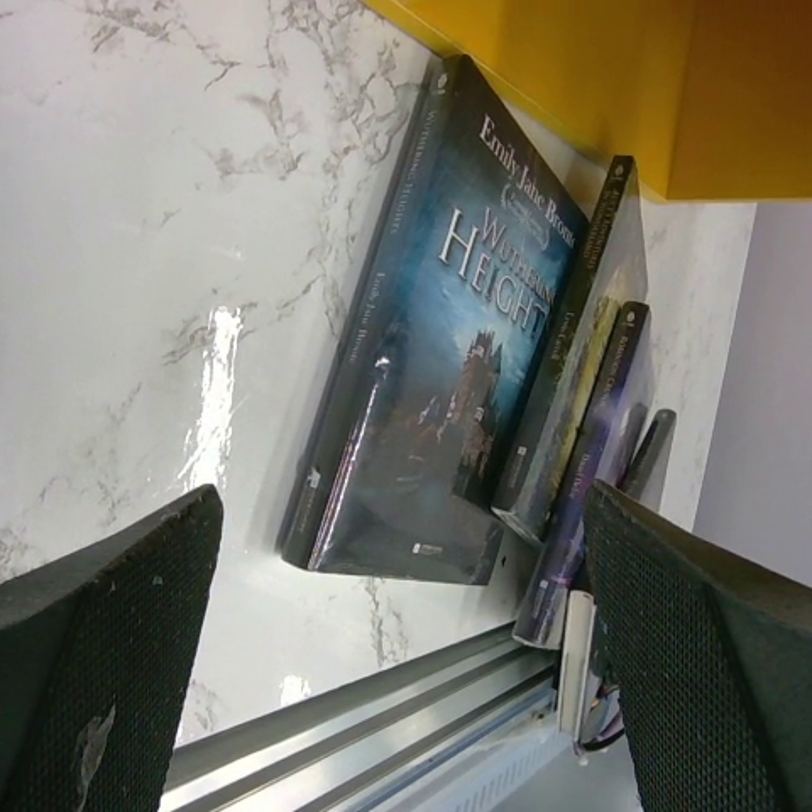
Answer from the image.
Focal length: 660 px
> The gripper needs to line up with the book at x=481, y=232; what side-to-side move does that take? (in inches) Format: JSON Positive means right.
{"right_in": 1.4}
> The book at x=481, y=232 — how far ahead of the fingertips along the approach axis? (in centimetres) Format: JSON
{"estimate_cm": 16.9}
